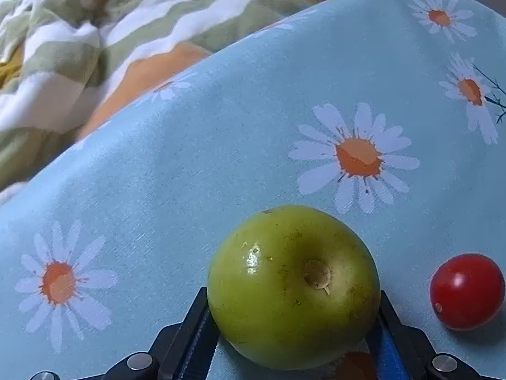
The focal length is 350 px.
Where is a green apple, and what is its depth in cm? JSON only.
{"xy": [294, 281], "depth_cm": 8.6}
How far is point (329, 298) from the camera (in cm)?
8.8
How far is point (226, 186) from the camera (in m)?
0.146
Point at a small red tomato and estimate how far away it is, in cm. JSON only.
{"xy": [468, 284], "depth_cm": 11.5}
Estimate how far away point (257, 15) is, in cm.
37.2
